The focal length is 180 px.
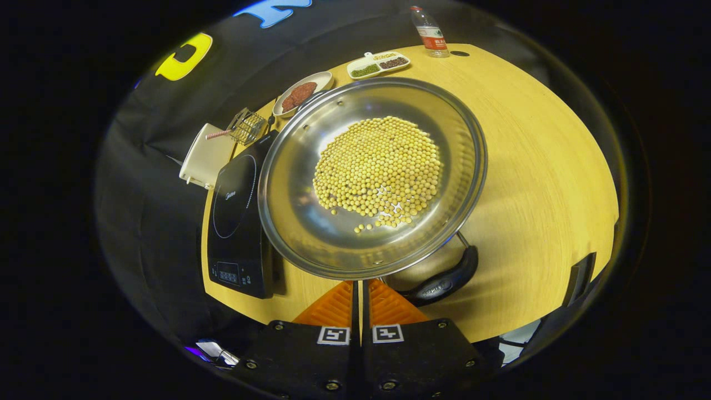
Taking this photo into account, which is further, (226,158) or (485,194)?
(226,158)

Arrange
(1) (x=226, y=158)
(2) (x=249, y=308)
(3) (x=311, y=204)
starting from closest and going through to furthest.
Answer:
(3) (x=311, y=204), (2) (x=249, y=308), (1) (x=226, y=158)

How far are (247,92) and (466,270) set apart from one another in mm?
823

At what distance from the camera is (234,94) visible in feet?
1.400

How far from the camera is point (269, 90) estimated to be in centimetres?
48.0

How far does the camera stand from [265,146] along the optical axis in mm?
303

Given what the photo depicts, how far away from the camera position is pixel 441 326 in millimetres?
60

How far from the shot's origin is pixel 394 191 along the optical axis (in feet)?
0.659

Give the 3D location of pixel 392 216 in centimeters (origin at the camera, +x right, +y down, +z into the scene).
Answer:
(4.0, 1.5, 19.5)

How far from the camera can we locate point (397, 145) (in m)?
0.212

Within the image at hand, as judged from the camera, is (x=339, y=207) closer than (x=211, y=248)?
Yes

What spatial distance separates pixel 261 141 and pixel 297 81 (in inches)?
15.40

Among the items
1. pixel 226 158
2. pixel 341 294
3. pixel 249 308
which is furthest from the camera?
pixel 226 158

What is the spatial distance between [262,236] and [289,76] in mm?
608

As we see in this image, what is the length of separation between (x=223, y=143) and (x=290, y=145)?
1.427 ft

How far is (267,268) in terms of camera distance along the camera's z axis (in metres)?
0.237

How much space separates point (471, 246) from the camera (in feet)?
0.533

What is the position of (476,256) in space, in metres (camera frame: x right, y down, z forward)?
(0.130, 0.064, 0.153)

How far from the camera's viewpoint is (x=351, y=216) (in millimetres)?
216

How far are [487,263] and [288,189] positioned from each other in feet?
0.931

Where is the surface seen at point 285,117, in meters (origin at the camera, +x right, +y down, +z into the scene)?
(-0.185, -0.257, 0.388)

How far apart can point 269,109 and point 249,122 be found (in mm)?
114

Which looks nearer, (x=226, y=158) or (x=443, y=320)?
(x=443, y=320)
